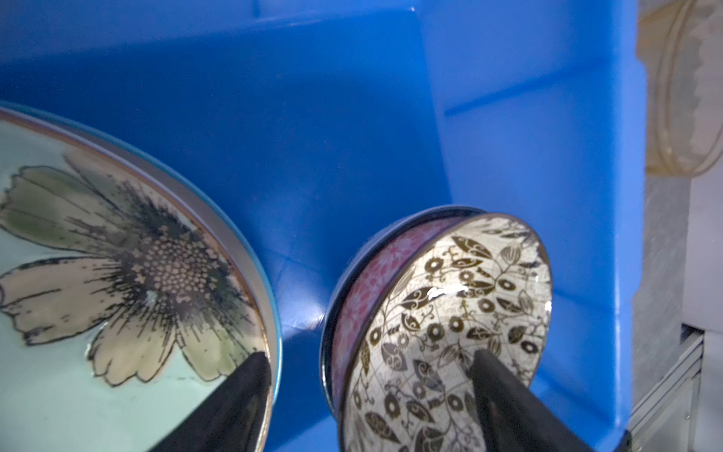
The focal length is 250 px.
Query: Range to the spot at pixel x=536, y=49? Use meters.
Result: Around 0.102 meters.
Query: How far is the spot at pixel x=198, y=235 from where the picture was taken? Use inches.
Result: Somewhere near 3.7 inches.
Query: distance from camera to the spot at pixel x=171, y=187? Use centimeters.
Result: Somewhere near 9.4 centimeters.
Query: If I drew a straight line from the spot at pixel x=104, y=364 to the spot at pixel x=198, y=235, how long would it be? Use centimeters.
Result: ~6.3 centimeters
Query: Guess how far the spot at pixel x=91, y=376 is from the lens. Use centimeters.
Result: Looks like 9.9 centimeters.
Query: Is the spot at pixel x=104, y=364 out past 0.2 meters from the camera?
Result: No
